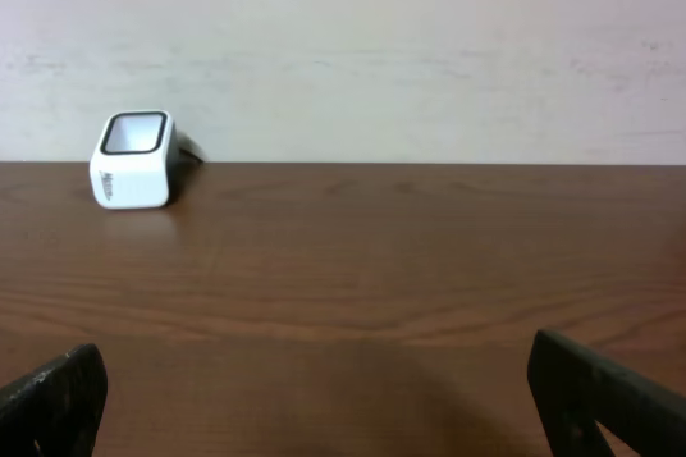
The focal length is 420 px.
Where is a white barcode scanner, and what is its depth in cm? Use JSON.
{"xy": [137, 142], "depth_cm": 49.9}
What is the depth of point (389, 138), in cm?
58.1
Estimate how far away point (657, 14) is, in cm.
48.5
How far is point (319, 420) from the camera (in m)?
0.259
